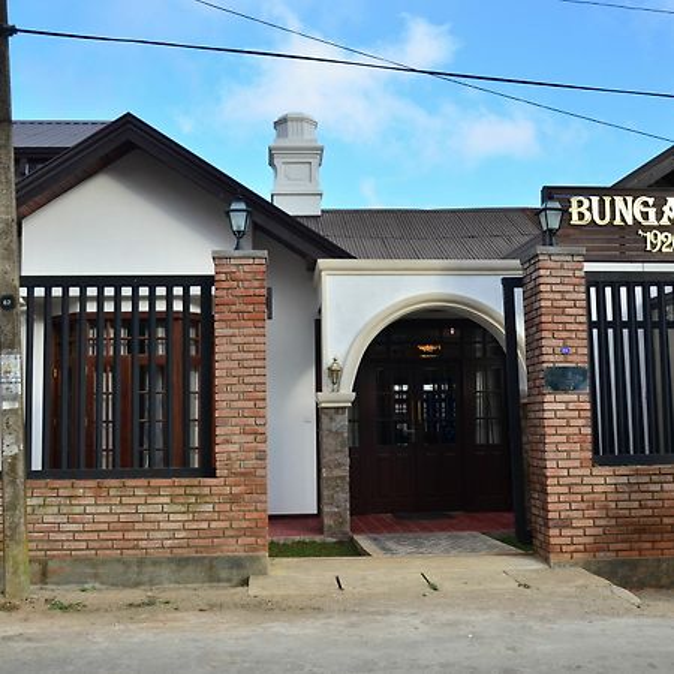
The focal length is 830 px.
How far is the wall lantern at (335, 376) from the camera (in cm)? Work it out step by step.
Edges: (336, 357), (332, 390)
Actual size ≈ 40.0 cm
Size in pixels = √((336 - 332)² + (390 - 357)²) = 33 px
Depth = focal length · actual size / size in pixels = 830 · 40.0 / 33 = 1006.1 cm
